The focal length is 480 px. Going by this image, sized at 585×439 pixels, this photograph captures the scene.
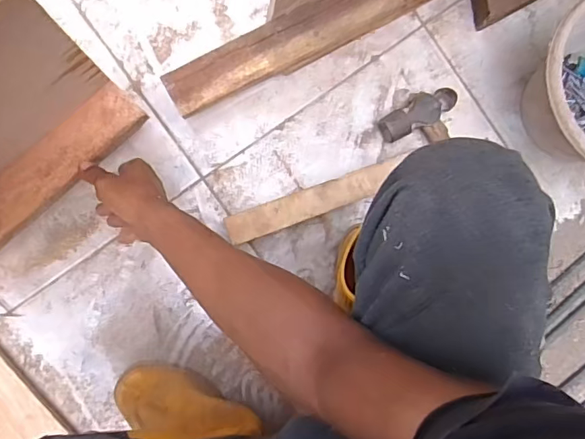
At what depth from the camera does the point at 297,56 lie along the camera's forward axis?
613mm

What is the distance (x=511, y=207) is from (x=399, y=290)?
8.9 cm

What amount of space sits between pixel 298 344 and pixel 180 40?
0.487 meters

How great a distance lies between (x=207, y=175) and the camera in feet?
2.205

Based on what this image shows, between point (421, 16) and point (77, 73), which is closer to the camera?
point (77, 73)

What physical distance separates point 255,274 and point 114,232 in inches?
13.04

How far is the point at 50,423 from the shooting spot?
65.0 cm

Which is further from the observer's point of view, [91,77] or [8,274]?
[8,274]

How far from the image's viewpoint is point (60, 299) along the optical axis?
65.5cm

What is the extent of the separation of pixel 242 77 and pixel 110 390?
0.451 m

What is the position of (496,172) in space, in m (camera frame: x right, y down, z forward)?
(0.124, -0.029, 0.283)

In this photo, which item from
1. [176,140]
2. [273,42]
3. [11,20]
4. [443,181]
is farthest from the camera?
[176,140]

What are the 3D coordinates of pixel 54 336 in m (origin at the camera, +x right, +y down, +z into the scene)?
(-0.314, 0.155, 0.654)

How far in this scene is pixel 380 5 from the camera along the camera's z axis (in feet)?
2.058

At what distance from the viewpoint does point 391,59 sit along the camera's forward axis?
69.8 cm

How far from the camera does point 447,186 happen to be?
28.0cm

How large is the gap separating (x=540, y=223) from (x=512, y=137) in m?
0.484

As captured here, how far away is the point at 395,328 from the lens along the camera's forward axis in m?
0.344

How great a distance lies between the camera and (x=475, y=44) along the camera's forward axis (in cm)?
71.2

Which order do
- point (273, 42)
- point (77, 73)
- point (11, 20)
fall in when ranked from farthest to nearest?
point (273, 42) > point (77, 73) > point (11, 20)

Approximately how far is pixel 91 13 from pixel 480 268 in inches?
24.65

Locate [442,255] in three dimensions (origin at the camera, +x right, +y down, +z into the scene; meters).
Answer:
(0.092, 0.021, 0.286)
